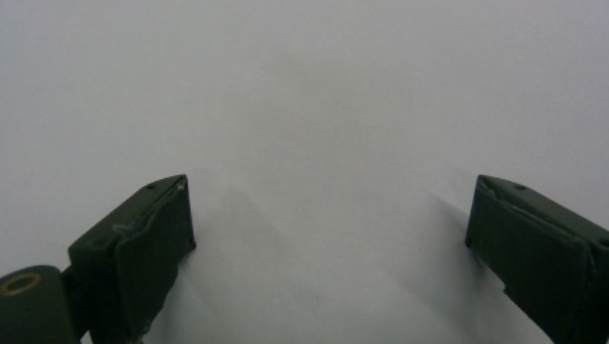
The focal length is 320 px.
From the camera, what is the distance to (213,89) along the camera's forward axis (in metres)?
0.130

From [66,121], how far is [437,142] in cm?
14.4

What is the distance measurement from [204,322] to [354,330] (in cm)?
4.3

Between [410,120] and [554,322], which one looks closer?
[554,322]

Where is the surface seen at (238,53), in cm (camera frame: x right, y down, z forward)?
(-2.9, -5.3, 13.9)

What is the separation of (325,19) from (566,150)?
11.4 centimetres

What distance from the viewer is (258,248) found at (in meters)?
0.100

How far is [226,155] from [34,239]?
67 millimetres

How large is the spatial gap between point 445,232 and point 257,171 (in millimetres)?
66

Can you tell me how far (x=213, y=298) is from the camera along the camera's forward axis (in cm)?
9.3

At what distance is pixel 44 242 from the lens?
101 mm

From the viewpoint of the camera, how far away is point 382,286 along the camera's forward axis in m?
0.095

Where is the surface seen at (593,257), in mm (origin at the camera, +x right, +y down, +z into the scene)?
(50, 15, 55)

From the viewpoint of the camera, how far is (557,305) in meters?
0.061

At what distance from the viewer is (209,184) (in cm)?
11.0

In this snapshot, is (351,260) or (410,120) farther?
(410,120)

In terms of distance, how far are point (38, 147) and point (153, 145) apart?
0.142 ft

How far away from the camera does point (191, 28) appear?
5.79 inches

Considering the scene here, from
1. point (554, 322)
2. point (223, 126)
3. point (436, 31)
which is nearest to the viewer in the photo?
point (554, 322)

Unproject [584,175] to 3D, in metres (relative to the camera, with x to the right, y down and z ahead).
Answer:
(0.100, 0.001, 0.113)

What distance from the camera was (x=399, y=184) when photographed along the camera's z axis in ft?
0.362

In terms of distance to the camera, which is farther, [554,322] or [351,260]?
[351,260]

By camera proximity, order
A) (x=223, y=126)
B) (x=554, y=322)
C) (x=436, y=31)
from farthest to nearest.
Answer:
(x=436, y=31) → (x=223, y=126) → (x=554, y=322)
